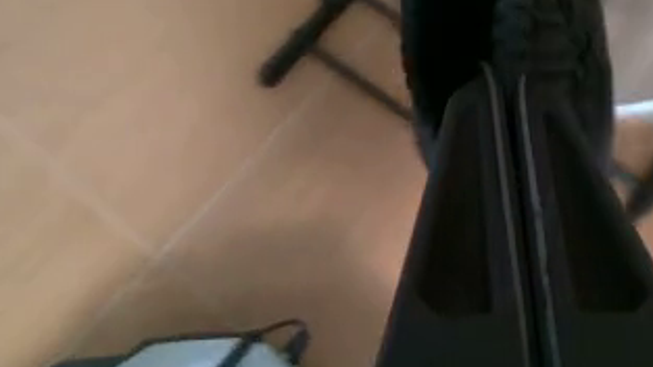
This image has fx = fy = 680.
Pixel <243, 28> appears at a camera distance of 4.8ft.
The distance separating pixel <259, 295> and pixel <243, 28> is roughly 1.8ft.
The photo places pixel <186, 88> at a depth of 4.7ft.
The distance from pixel <186, 88> to pixel <197, 226> is 0.9ft.
Pixel <359, 292> is at a depth of 4.2ft.
The Euclidean distance from pixel <218, 253> to pixel <220, 46> measures 1.4ft.
In camera coordinates, pixel <218, 253> has a depth of 4.3ft.
